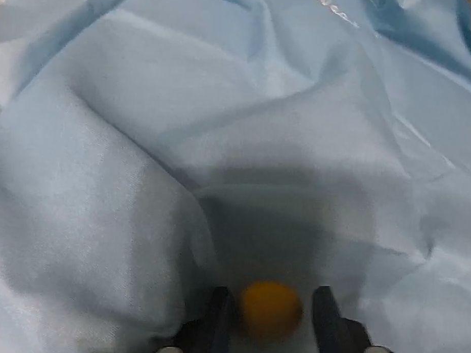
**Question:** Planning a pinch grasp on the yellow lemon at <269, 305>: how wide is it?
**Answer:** 2.3 cm

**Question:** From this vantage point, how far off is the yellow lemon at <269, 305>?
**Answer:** 11.4 cm

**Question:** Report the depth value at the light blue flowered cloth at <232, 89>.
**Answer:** 17.6 cm

